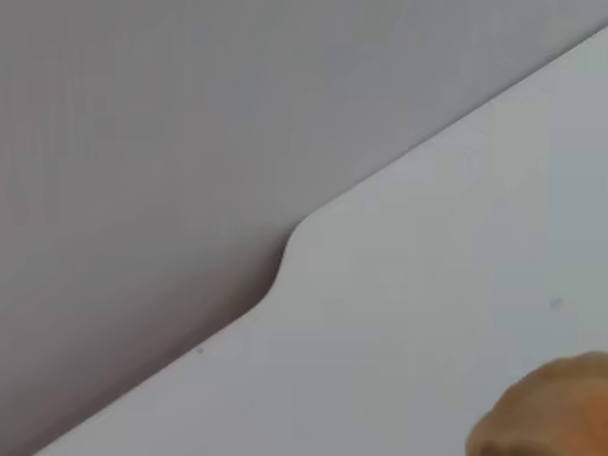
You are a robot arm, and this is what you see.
Tell me the distance from the camera to the notch seen at 290,251. I need it in centimeters.
Answer:
Judging by eye, the notch seen at 290,251 is 43.4 centimetres from the camera.
Tell me the distance from the camera to the surface at 45,234. I need it in centimeters.
Answer:
Judging by eye, the surface at 45,234 is 33.4 centimetres from the camera.
Tell me the distance from the camera to the surface at 209,138. I need it in centimeters.
Answer:
Judging by eye, the surface at 209,138 is 37.4 centimetres from the camera.
Tell me the distance from the camera to the surface at 69,138. I need it in centimeters.
Answer:
Judging by eye, the surface at 69,138 is 32.1 centimetres from the camera.
Tell me the distance from the camera to the surface at 322,372. I need it in centimeters.
Answer:
Judging by eye, the surface at 322,372 is 38.7 centimetres from the camera.
Tell me the distance from the camera to the surface at 124,324. I need it in centimeters.
Answer:
Judging by eye, the surface at 124,324 is 39.0 centimetres from the camera.
Depth of the surface at 349,243 from the viewer? I need it in centimeters.
Answer:
The distance from the camera to the surface at 349,243 is 44.0 centimetres.
